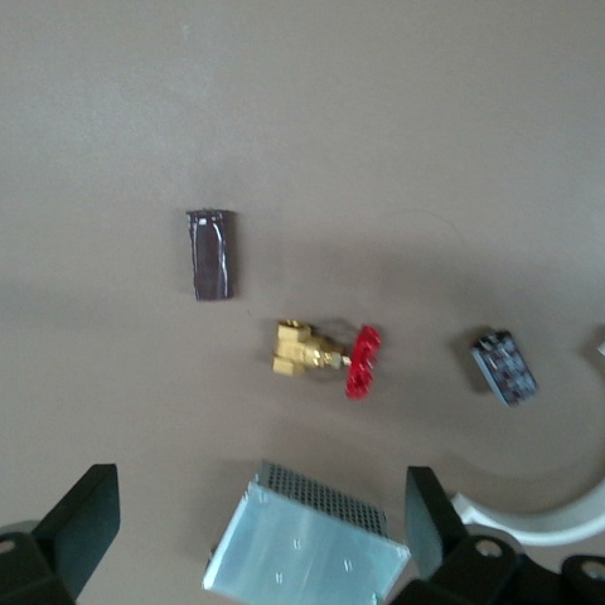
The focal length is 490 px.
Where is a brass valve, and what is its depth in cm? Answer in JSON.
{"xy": [301, 349], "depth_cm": 34.2}
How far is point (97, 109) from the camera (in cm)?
33.5
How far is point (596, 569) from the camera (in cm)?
9.5
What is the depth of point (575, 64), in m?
0.318
